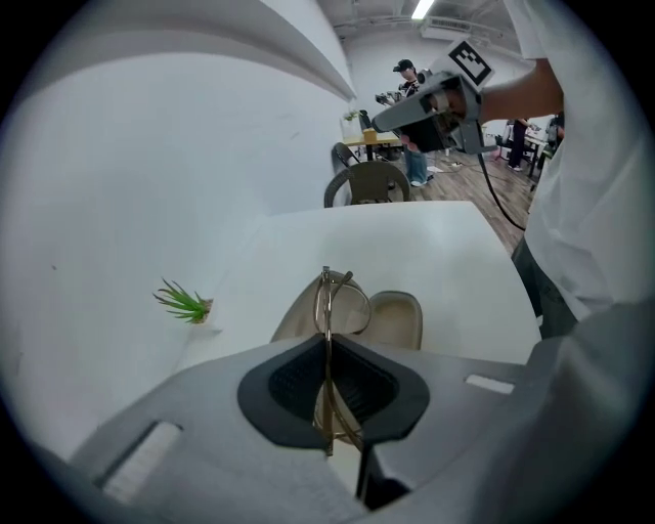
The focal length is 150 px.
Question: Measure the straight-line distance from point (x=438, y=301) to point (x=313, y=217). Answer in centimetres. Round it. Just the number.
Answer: 35

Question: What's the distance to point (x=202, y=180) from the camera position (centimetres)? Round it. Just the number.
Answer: 28

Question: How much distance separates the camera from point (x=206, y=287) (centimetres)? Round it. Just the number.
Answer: 30

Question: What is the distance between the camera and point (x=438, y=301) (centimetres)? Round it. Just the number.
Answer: 19

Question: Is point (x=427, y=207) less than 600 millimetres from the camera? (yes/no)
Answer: yes

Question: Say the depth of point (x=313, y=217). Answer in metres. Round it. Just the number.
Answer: 0.42

